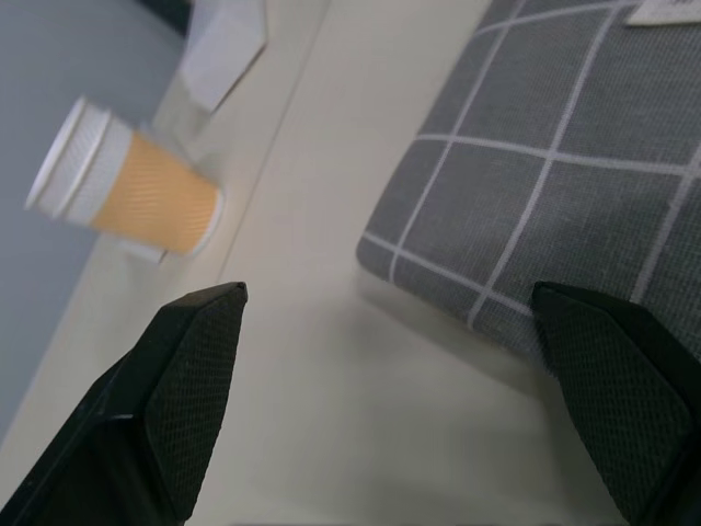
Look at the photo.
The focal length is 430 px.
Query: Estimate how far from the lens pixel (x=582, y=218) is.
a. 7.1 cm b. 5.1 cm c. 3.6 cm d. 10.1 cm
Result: d
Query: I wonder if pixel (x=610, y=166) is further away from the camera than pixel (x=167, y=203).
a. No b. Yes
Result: a
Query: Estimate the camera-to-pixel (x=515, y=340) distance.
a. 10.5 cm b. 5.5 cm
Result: a
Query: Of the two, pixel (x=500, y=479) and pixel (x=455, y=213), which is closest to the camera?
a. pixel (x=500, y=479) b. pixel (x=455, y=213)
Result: a
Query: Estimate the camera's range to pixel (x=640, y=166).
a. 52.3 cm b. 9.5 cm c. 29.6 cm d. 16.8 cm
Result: b
